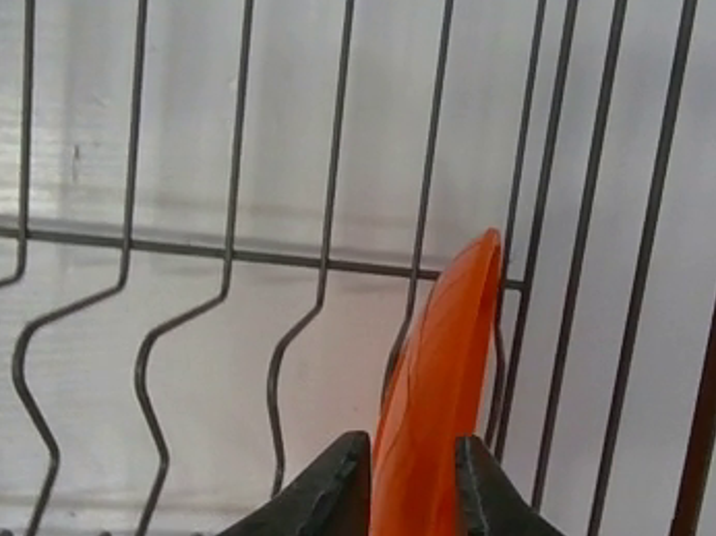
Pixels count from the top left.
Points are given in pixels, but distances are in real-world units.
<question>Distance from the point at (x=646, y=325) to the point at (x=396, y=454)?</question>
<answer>Roughly 16.9 cm.</answer>
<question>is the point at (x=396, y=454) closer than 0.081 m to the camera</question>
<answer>no</answer>
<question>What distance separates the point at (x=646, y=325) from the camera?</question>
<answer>Somewhere near 30.5 cm.</answer>
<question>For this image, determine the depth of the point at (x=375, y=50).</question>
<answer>That's 27.8 cm.</answer>
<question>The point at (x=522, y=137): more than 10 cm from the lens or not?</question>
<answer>yes</answer>
